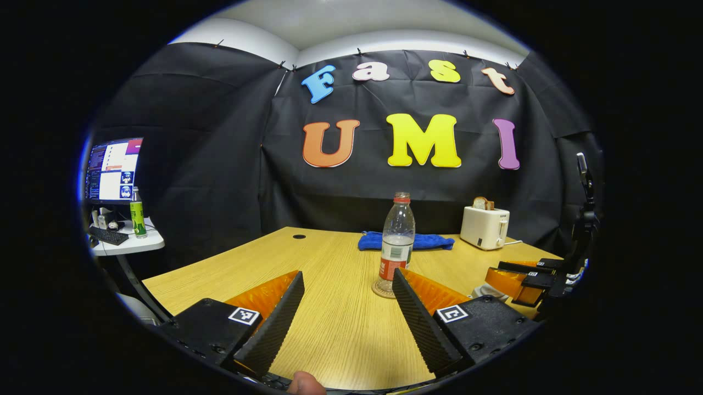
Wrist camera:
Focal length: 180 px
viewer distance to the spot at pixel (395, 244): 28.3 cm.
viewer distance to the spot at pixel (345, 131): 75.2 cm.
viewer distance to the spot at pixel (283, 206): 83.0 cm.
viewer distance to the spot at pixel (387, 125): 70.5 cm.
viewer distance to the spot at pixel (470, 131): 62.5 cm.
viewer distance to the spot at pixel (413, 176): 68.1 cm.
